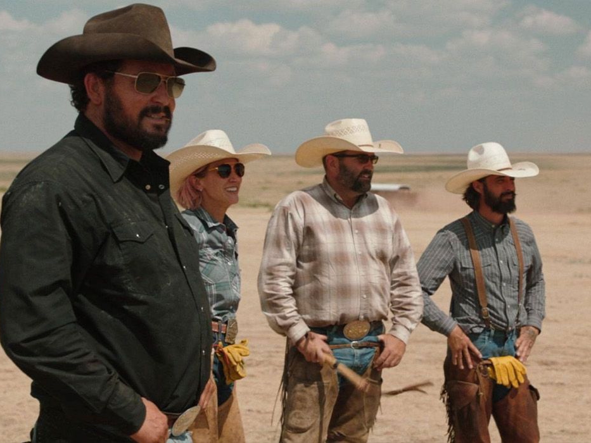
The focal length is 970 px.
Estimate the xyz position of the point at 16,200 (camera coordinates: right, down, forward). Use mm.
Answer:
(-771, -57, 2729)

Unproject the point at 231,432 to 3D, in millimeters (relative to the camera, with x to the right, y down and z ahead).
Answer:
(-333, 1102, 5084)

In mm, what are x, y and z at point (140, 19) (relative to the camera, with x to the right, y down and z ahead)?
(-504, -662, 3204)

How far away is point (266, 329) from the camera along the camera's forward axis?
11825 millimetres

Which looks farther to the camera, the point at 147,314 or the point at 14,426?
the point at 14,426

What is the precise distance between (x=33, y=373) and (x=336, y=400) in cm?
284

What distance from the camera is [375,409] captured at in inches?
212

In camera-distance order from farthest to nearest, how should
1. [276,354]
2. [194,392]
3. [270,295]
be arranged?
[276,354] → [270,295] → [194,392]

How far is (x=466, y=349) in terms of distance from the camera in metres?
5.40

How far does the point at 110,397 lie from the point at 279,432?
5.09 m

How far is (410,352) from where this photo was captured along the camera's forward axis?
10.5m

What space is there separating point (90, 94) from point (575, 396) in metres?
6.53

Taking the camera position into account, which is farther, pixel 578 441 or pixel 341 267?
pixel 578 441

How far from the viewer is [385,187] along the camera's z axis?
41976 mm

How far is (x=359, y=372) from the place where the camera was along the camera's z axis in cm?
527

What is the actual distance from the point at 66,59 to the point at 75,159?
35 centimetres

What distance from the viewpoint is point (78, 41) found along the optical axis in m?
3.05

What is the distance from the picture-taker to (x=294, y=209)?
5.27m

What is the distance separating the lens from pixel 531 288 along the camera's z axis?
5.76 metres

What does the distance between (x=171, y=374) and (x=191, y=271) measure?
0.35 metres

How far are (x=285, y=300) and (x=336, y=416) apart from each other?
77 centimetres

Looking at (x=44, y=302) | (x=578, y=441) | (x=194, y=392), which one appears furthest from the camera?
(x=578, y=441)

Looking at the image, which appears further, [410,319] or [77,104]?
[410,319]
